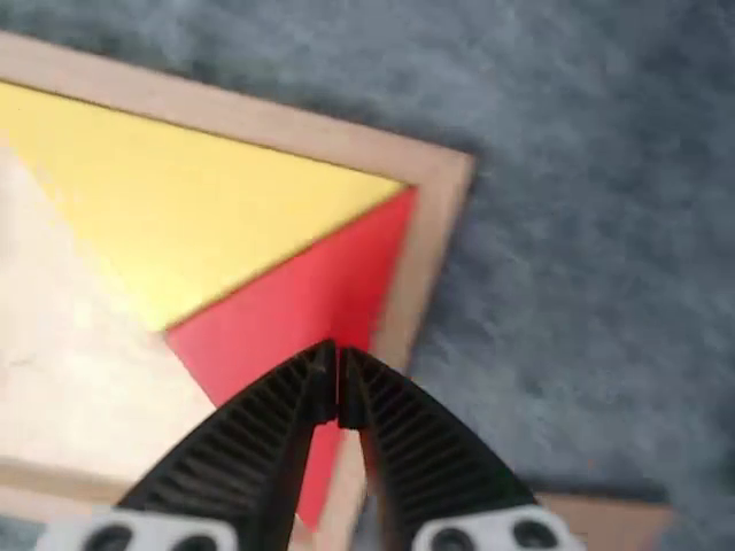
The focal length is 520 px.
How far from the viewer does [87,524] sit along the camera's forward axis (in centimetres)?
7.2

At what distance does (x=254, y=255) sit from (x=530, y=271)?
69mm

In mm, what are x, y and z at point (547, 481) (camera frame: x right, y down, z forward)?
(52, 60, 148)

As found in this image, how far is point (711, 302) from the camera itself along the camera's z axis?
0.132 meters

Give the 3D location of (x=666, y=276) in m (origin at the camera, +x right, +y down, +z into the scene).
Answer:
(0.076, 0.002, 0.131)

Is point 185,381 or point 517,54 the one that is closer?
point 517,54

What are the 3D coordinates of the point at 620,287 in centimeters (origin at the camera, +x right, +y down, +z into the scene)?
(6.5, 0.5, 13.3)

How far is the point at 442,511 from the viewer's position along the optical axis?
0.080 m

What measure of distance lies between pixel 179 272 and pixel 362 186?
50 mm

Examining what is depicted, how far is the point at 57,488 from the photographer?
147 mm

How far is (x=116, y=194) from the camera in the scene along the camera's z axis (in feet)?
0.409

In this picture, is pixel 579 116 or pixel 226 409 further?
pixel 579 116

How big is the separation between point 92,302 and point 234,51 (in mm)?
74

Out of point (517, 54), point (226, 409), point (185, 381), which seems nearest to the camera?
point (226, 409)

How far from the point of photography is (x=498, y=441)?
145 millimetres

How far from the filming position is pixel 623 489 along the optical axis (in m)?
0.147

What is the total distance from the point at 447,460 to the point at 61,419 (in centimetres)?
11.4

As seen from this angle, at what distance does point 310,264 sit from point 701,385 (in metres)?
0.107

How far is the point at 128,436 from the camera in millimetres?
147

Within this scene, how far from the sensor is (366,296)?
127mm

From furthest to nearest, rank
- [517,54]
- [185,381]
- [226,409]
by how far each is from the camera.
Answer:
[185,381]
[517,54]
[226,409]

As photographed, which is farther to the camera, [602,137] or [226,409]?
[602,137]

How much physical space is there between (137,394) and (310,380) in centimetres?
6.2
